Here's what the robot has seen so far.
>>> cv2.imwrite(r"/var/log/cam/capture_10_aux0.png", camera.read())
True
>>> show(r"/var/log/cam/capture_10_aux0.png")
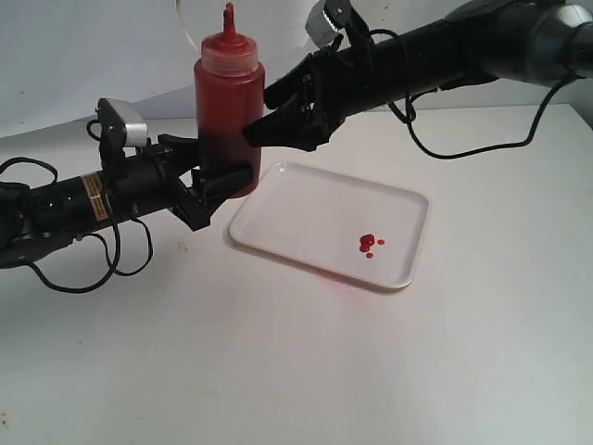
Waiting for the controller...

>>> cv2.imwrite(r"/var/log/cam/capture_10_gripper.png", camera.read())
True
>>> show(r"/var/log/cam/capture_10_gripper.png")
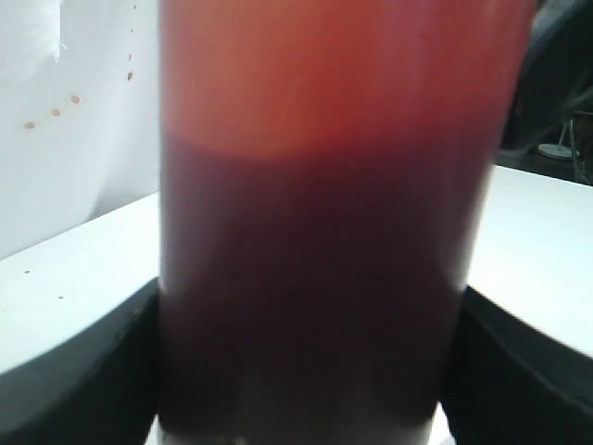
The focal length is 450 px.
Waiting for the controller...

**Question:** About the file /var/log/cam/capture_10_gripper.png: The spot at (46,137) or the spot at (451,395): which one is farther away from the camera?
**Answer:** The spot at (46,137).

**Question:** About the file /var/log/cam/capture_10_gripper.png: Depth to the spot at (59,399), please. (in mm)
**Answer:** 68 millimeters.

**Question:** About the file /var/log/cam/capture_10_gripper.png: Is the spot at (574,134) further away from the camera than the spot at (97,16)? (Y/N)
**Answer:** Y.

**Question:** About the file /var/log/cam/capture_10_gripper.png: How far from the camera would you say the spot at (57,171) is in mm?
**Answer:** 401 millimeters.

